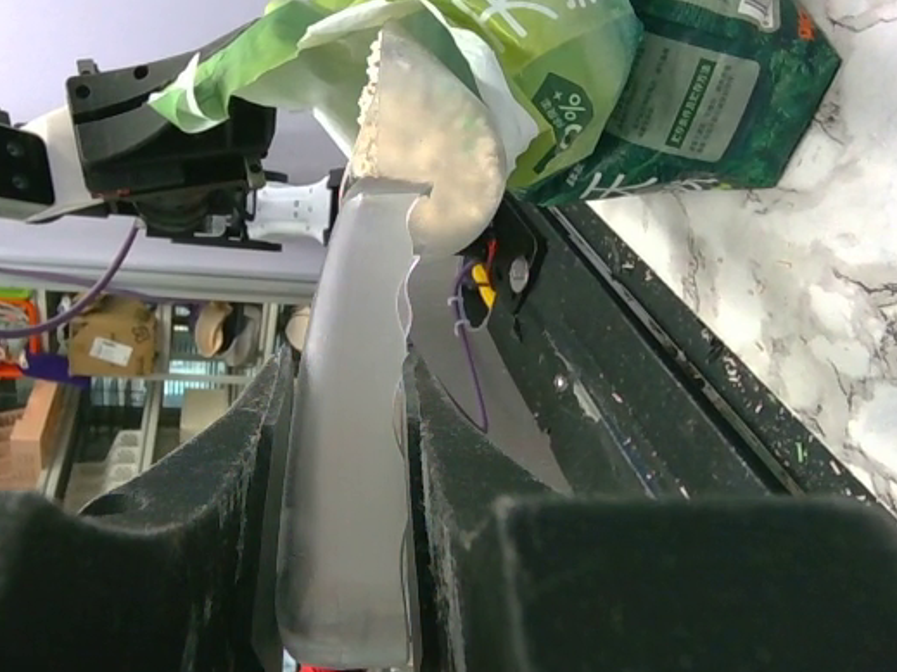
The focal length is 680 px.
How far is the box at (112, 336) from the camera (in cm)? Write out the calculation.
True size: about 28.6 cm
Edges: (71, 336), (154, 336)
Size in pixels = 154 - 71 = 83 px
Distance from the camera = focal length * true size / size in pixels = 680 * 28.6 / 83 = 234.3 cm
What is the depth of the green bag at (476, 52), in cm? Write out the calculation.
True size: about 28.2 cm
Edges: (180, 78), (812, 24)
Size in pixels = sqrt((812 - 180)^2 + (78 - 24)^2) = 634 px
Distance from the camera = focal length * true size / size in pixels = 680 * 28.2 / 634 = 30.2 cm
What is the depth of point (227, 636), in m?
0.072
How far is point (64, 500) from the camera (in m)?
2.504
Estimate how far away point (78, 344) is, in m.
2.417
